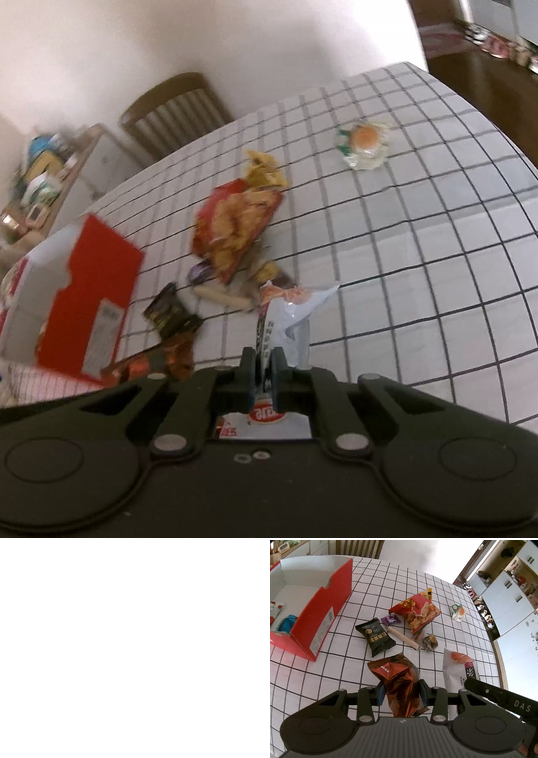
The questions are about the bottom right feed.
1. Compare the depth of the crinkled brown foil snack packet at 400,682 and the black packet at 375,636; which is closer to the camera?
crinkled brown foil snack packet
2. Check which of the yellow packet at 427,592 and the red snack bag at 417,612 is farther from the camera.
yellow packet
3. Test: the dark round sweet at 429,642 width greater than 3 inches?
no
